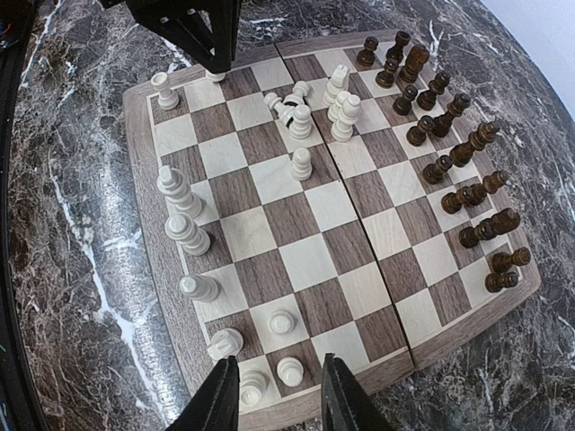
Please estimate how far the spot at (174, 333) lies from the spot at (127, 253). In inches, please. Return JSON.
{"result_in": 3.1}

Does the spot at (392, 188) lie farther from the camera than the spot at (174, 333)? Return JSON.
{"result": true}

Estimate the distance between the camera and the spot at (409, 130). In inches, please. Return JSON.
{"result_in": 8.8}

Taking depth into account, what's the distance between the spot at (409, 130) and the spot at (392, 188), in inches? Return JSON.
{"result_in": 2.1}

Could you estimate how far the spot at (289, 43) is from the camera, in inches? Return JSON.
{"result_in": 9.9}

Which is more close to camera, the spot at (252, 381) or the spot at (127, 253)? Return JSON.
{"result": "spot at (252, 381)"}

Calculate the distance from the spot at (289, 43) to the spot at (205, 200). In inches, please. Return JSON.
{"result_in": 6.5}

